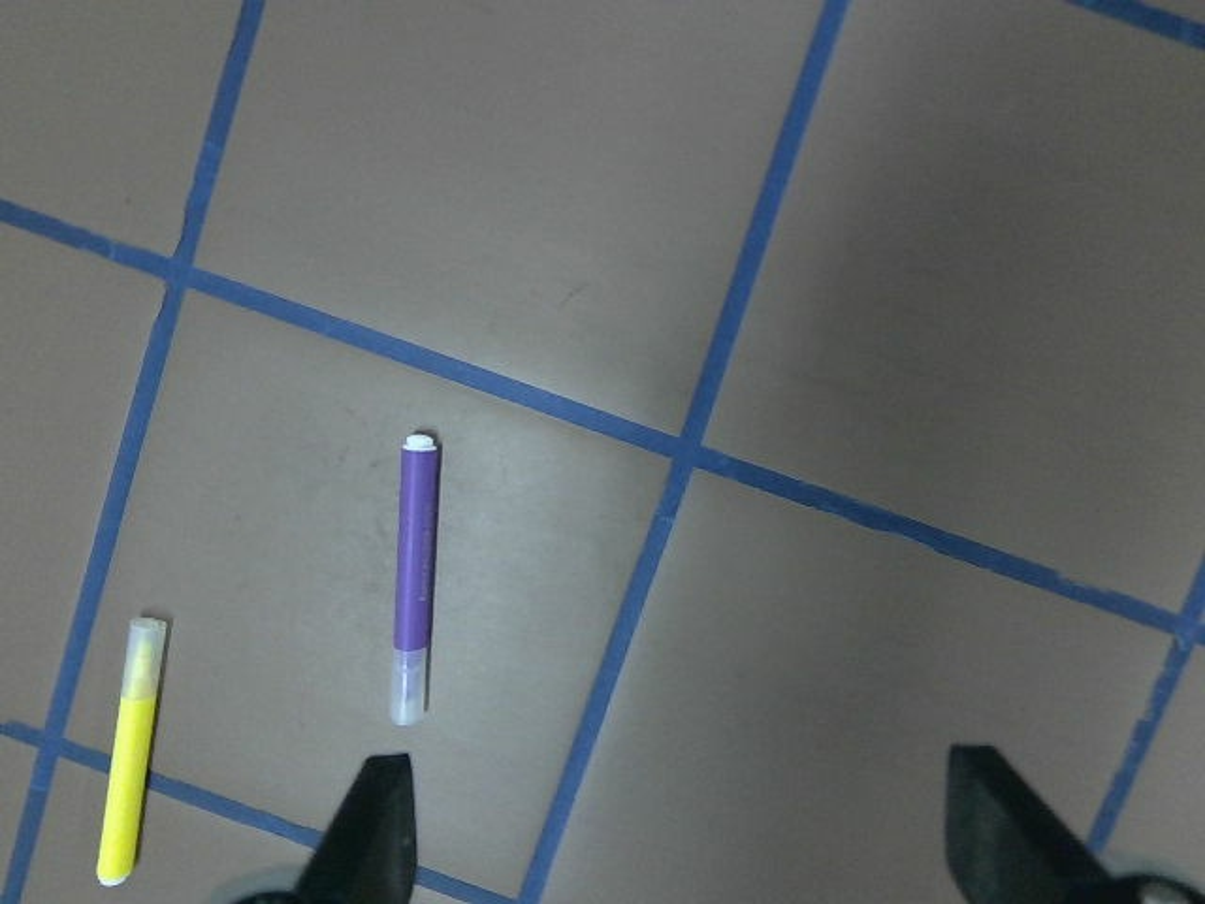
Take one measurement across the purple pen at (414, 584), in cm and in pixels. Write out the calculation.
Physical size ≈ 13.5 cm
Endpoints: (408, 724), (421, 436)
Size in pixels = √((421 − 408)² + (724 − 436)²) = 288 px
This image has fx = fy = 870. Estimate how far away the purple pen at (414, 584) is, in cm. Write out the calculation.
Depth = focal length × physical size ÷ size in pixels = 870 × 13.5 ÷ 288 = 40.8 cm
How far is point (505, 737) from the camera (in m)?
0.415
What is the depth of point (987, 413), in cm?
38.9
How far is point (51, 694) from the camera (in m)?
0.422
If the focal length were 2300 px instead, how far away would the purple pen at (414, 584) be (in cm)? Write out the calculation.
Depth = focal length × physical size ÷ size in pixels = 2300 × 13.5 ÷ 288 = 107.8 cm
